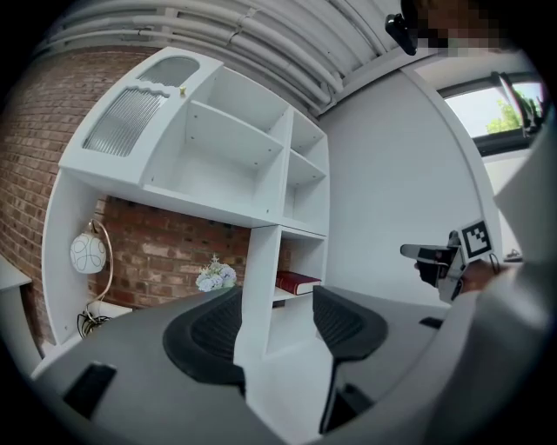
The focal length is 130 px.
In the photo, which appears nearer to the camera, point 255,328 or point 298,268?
point 255,328

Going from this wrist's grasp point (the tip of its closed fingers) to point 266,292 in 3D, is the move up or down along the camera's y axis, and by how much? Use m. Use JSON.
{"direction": "down", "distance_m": 0.188}

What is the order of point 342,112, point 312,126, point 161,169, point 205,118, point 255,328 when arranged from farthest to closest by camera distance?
point 342,112 → point 312,126 → point 255,328 → point 205,118 → point 161,169

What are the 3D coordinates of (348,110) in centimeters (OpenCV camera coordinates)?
(71.3, -113.8, 99.9)

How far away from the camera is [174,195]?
0.882 feet

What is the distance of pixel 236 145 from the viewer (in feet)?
1.667

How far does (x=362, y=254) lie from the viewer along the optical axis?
29.35 inches

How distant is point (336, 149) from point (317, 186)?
67.8cm

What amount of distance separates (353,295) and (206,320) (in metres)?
0.082

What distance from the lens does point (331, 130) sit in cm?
114.4

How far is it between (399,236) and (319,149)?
2.323 ft

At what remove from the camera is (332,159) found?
1.079m

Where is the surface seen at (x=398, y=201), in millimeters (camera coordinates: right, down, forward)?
(723, -129, 627)

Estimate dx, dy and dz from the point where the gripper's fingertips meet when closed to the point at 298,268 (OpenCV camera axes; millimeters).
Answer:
(99, 196, 578)

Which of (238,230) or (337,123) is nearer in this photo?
(238,230)

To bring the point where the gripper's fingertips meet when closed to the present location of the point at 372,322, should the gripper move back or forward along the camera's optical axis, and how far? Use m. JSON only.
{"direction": "back", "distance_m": 0.068}

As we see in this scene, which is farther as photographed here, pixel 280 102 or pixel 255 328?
pixel 280 102

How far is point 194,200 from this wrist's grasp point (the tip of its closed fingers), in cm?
31.0

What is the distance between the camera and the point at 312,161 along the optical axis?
774 millimetres

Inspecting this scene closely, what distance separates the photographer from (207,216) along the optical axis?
0.482 m

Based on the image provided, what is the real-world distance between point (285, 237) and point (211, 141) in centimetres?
59.4

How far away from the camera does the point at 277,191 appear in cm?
47.2

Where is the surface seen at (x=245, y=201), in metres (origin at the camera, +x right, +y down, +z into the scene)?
(-0.162, -0.106, 0.640)

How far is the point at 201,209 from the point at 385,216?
0.944 m

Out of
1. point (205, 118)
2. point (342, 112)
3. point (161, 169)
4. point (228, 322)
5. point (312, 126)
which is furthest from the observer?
point (342, 112)

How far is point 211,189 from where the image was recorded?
1.791 ft

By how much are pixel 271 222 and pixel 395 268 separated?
74.2cm
